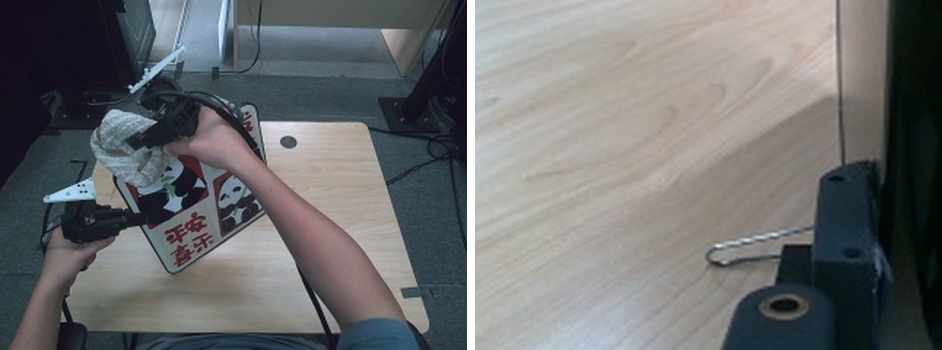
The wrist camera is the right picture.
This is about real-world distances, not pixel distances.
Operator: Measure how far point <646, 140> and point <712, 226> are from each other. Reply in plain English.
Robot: About 6.9cm.
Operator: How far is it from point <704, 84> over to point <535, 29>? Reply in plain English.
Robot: Around 10.9cm, point to point.
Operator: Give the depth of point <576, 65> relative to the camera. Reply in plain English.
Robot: It's 39.6cm away.
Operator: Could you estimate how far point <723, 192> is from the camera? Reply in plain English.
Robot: About 34.2cm from the camera.
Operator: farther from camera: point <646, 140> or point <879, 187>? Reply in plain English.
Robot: Point <646, 140> is the more distant one.
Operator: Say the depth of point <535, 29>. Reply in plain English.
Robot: Point <535, 29> sits about 41.4cm away.
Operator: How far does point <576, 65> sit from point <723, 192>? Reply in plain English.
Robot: Close to 12.7cm.
